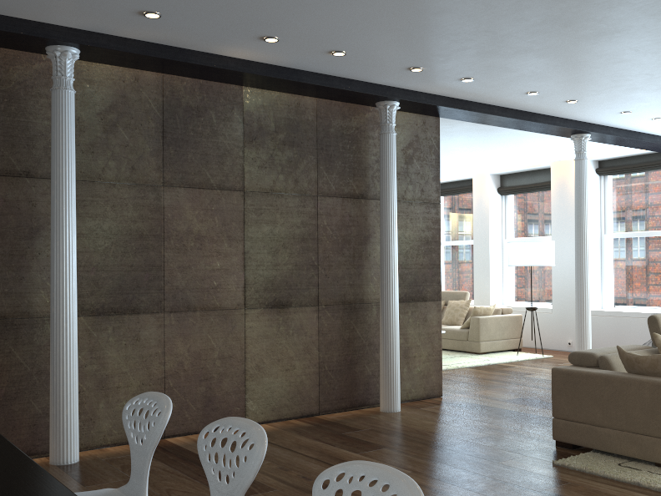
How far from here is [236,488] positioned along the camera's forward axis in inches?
91.0

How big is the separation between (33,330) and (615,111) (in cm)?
609

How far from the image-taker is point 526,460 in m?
5.04

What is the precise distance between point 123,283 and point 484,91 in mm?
3714

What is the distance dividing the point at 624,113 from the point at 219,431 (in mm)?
6832

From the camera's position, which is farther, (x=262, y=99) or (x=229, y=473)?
(x=262, y=99)

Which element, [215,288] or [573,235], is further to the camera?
[573,235]

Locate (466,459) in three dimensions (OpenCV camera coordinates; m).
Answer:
(0.94, 1.47, 5.09)

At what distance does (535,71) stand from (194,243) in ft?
10.5

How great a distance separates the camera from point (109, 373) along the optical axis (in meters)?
5.66

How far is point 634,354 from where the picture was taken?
499 cm

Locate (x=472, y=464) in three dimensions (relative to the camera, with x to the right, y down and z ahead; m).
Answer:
(0.96, 1.47, 4.96)

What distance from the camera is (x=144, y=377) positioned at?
5.81 m

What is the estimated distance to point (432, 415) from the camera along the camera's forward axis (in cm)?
666

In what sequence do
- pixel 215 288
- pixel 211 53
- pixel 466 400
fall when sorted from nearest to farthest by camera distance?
1. pixel 211 53
2. pixel 215 288
3. pixel 466 400

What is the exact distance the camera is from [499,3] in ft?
15.3

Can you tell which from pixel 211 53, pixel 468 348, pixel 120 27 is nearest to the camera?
pixel 120 27

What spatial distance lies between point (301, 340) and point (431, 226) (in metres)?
1.92

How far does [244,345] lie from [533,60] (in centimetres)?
335

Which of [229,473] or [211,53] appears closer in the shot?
[229,473]

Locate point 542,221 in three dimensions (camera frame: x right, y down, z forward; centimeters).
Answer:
(361, -45, 1246)

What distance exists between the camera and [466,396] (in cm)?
764

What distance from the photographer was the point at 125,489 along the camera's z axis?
300 centimetres
